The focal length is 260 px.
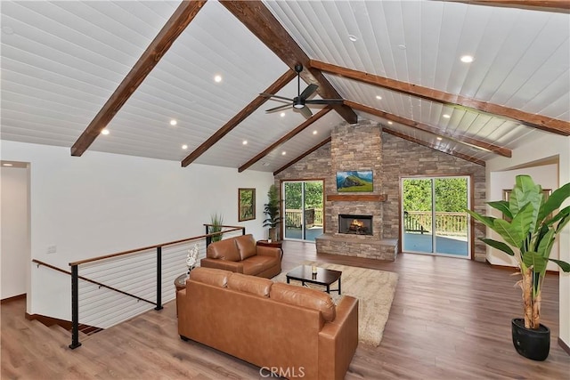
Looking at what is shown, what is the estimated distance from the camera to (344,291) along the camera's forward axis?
4914 millimetres

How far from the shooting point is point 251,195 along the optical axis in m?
9.60

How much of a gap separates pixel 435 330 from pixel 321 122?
5819 millimetres

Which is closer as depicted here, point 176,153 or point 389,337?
point 389,337

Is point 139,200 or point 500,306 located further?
point 139,200

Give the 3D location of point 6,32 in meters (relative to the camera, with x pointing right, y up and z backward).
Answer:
(-2.84, 1.61, -2.62)

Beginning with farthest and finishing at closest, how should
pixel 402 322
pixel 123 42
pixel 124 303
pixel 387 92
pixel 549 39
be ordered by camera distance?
pixel 124 303
pixel 387 92
pixel 402 322
pixel 123 42
pixel 549 39

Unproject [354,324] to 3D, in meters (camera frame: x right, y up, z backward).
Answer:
(0.78, -1.49, -2.85)

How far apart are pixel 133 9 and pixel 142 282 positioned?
538cm

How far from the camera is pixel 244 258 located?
5.55 m

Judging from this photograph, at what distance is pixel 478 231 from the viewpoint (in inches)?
283

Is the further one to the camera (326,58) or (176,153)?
(176,153)

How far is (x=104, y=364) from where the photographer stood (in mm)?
2822

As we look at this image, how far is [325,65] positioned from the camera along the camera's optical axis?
4.16 meters

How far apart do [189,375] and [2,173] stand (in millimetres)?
5586

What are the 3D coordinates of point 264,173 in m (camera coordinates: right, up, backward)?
(-0.84, 0.64, -10.27)

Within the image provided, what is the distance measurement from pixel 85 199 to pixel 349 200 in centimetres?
668

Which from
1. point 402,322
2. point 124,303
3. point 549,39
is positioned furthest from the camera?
point 124,303

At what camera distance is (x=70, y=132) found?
4.36 metres

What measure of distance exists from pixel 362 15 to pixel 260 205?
26.6 feet

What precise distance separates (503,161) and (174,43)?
6705 millimetres

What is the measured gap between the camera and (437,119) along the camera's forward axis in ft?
15.8

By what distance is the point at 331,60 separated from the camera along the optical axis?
3891mm
